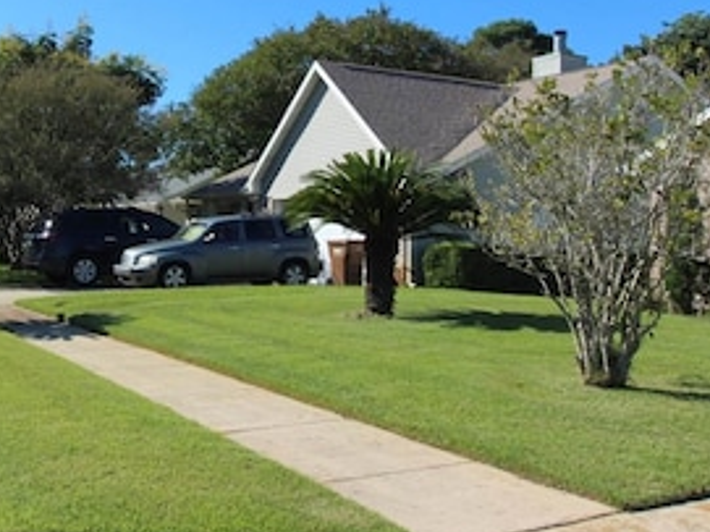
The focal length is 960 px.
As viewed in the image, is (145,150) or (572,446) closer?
(572,446)

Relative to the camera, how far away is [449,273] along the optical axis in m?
19.7

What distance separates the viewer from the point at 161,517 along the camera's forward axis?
4.89 metres

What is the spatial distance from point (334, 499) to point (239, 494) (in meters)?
0.51

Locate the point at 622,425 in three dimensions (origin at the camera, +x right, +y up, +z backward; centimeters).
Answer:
(180, -108, -734)

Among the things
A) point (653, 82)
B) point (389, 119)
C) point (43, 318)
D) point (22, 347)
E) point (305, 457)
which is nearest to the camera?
point (305, 457)

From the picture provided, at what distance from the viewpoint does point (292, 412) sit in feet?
26.0

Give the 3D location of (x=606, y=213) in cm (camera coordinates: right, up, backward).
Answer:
(196, 45, -825)

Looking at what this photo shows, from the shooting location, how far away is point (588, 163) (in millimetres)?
8233

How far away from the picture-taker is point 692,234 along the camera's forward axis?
8468 millimetres

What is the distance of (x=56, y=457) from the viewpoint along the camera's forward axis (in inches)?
230

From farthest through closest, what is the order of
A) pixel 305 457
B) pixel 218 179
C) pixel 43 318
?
pixel 218 179
pixel 43 318
pixel 305 457

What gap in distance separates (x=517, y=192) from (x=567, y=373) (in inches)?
67.3

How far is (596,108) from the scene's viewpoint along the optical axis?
334 inches

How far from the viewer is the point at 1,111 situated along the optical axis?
24227 millimetres

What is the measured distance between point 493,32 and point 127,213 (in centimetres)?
4745

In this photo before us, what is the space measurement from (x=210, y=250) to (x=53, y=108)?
773 cm

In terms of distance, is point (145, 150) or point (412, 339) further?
point (145, 150)

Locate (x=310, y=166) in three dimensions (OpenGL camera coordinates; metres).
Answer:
(-1.20, 2.65, -25.79)

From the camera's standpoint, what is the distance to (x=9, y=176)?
24.6 meters

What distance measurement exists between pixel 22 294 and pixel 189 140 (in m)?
21.5

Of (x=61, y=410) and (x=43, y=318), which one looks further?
(x=43, y=318)

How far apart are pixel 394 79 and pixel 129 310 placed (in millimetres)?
13838
